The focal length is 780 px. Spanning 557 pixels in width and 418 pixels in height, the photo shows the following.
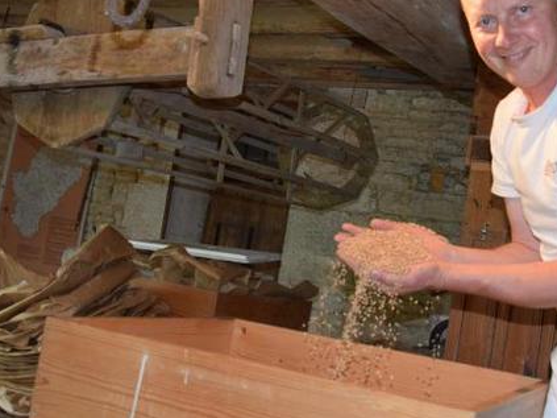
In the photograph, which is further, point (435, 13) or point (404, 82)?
point (404, 82)

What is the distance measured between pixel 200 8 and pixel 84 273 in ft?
4.53

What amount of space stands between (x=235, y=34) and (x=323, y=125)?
361cm

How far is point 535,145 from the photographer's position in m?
1.81

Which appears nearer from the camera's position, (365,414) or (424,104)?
(365,414)

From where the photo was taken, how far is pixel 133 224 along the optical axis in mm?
7052

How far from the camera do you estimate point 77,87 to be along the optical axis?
140 inches

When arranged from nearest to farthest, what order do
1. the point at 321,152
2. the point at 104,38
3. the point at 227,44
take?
the point at 227,44
the point at 104,38
the point at 321,152

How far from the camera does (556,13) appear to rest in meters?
1.80

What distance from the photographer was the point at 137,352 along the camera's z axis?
1686 millimetres

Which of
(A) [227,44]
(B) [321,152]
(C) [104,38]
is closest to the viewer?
(A) [227,44]

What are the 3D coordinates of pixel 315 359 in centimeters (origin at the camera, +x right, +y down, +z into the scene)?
(10, 42, 218)

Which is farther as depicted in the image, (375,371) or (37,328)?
(37,328)

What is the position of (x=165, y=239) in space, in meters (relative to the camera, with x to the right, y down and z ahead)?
(-0.99, 0.26, 6.99)

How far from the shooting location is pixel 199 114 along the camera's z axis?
4108 millimetres

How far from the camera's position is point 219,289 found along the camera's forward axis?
4471 mm

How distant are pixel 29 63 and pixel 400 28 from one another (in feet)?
5.25

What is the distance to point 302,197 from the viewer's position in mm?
6065

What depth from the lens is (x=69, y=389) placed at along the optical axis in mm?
1786

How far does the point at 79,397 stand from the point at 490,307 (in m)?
1.70

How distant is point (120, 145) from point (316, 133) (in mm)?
1222

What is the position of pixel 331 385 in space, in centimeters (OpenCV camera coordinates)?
(10, 33, 145)

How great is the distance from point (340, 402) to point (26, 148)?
702 centimetres
